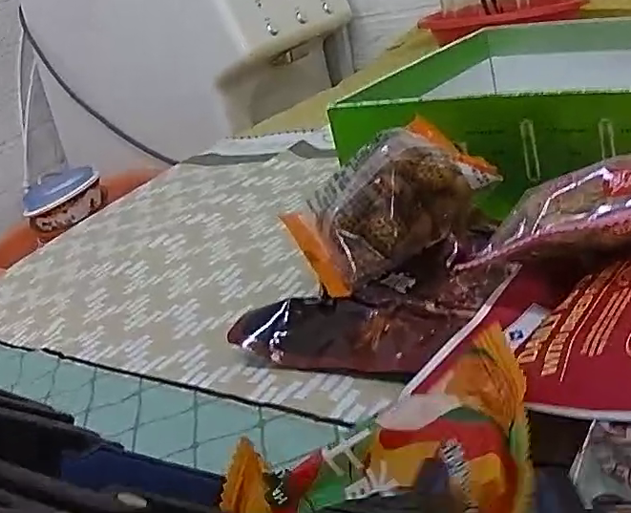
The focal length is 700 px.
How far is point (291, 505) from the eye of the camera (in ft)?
0.605

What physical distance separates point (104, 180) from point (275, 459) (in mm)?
798

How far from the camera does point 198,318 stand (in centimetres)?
34.9

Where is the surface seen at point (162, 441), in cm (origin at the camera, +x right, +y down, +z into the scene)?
(-6.0, 6.8, 26.2)

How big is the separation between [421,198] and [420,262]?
0.091ft

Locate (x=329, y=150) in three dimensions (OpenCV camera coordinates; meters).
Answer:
(0.010, -0.085, 0.571)

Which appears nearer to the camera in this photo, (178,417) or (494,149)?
(178,417)

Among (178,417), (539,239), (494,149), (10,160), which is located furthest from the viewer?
(10,160)

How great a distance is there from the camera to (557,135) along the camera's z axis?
0.300 metres

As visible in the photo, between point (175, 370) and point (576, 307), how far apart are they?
0.177m

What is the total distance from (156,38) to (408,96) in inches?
21.16

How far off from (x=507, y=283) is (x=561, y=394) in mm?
67

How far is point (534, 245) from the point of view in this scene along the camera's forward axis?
8.83 inches

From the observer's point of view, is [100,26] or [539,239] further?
[100,26]

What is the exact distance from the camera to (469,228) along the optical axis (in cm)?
28.7

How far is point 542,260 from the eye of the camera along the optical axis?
0.767 ft

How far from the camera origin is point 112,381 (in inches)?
12.48

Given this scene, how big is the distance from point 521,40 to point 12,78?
3.018 feet

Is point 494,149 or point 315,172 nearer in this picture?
point 494,149

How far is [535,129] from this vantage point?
0.305 m

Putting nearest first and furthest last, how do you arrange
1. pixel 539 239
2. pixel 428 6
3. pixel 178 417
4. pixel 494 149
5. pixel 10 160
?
pixel 539 239
pixel 178 417
pixel 494 149
pixel 428 6
pixel 10 160

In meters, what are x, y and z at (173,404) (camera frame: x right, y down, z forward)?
(-0.059, 0.058, 0.283)

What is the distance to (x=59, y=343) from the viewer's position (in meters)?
0.372
